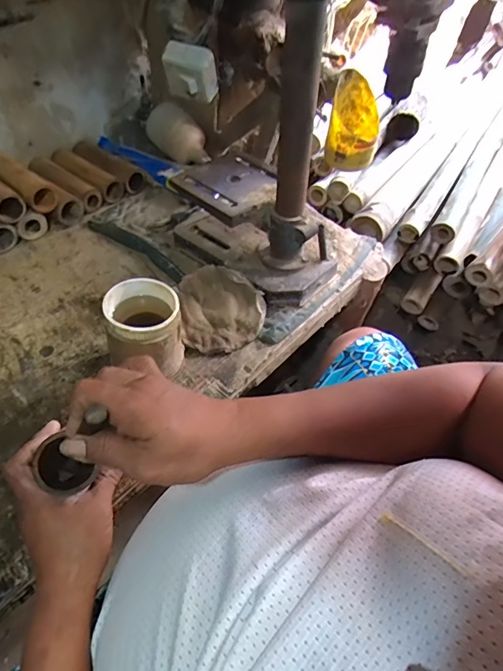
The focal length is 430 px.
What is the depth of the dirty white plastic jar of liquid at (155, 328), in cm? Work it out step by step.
Edge pixels: (165, 283), (165, 376)
Actual size ≈ 12.9 cm
Apparent size = 376 − 283 = 93 px
Distance from the camera = focal length × actual size ÷ apparent size = 430 × 12.9 ÷ 93 = 59.6 cm
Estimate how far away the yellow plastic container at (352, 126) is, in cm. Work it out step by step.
Edge pixels: (358, 71), (340, 171)
Actual size ≈ 18.4 cm
Apparent size = √((358 − 340)² + (171 − 71)²) = 102 px
Distance from the camera = focal length × actual size ÷ apparent size = 430 × 18.4 ÷ 102 = 77.6 cm
